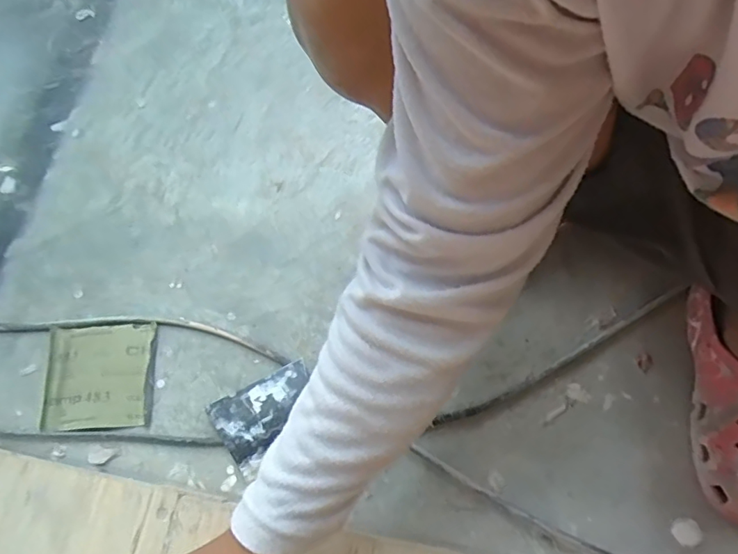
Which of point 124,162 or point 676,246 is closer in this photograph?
point 676,246

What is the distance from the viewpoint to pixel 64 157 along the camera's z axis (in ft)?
2.223

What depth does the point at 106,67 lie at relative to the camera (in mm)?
718

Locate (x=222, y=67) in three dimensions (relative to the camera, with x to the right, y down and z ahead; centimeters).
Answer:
(-19.9, -28.5, 71.7)

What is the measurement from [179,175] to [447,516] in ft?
1.651

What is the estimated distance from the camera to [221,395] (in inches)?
22.35

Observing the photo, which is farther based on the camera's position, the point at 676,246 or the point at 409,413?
the point at 676,246

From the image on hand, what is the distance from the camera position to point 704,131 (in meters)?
0.251

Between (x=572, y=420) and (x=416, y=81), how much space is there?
41.8 cm

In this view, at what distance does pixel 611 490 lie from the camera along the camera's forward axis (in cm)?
51.2

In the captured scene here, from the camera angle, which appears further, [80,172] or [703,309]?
[80,172]

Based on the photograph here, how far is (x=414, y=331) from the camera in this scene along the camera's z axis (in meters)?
0.317

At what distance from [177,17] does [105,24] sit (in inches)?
4.04

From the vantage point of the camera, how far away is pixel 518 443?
21.00 inches

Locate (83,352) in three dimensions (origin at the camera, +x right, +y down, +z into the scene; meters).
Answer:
(-0.317, 0.084, 0.587)

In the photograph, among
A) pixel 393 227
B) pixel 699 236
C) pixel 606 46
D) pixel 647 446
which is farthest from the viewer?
pixel 647 446

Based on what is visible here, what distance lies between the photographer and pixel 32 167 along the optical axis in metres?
0.667

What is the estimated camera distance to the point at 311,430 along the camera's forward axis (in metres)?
0.325

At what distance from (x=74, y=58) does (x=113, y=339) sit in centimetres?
41.1

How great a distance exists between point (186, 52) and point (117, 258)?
297 mm

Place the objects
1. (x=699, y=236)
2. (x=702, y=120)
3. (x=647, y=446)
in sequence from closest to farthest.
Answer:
(x=702, y=120), (x=699, y=236), (x=647, y=446)

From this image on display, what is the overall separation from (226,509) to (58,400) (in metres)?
0.256

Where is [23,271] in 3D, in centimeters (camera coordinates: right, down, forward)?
(-40.8, -0.7, 62.4)
